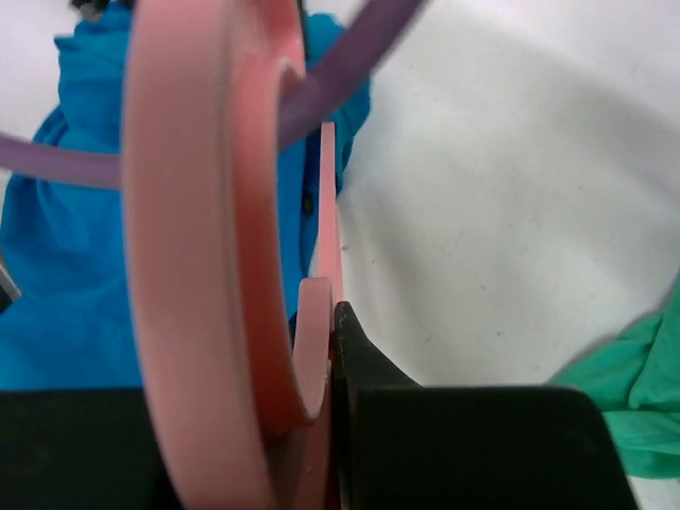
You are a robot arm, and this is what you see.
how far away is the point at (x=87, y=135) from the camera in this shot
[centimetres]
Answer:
Roughly 32.8 centimeters
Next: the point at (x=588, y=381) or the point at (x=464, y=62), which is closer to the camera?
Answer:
The point at (x=588, y=381)
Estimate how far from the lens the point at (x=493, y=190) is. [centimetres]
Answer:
Roughly 33.0 centimeters
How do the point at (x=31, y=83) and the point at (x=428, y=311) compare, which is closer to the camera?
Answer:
The point at (x=428, y=311)
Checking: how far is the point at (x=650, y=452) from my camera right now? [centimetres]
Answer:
Roughly 25.7 centimeters
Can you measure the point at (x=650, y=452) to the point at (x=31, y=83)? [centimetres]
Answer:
Roughly 59.1 centimeters
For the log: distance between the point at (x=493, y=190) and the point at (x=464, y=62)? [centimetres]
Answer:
Roughly 12.3 centimeters
